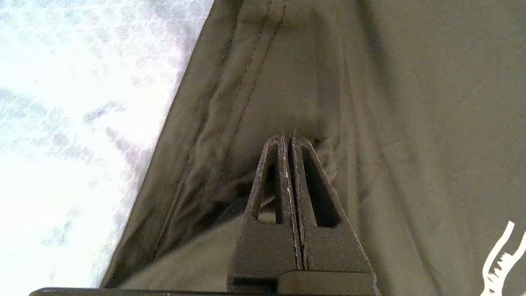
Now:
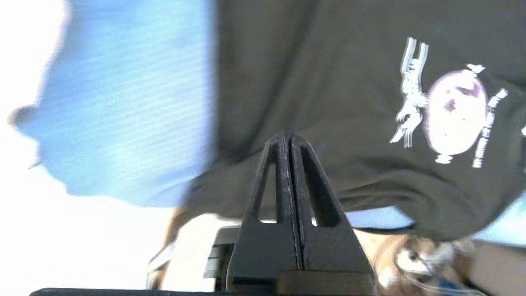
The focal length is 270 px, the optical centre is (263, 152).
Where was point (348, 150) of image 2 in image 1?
out of view
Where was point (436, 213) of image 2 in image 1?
out of view
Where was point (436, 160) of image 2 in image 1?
out of view
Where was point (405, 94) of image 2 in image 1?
out of view
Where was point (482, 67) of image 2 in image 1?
out of view
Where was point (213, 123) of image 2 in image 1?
out of view
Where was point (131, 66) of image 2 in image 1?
out of view
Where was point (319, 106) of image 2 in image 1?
out of view
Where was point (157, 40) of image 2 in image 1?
out of view
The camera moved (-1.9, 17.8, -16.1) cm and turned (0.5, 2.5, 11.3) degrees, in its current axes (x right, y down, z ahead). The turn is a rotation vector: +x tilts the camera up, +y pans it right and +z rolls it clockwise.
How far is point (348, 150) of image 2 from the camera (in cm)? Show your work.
In image 1: out of view, so can't triangulate
Depth ~ 34.5 cm
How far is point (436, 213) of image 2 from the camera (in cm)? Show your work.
In image 1: out of view, so can't triangulate
Depth ~ 42.3 cm
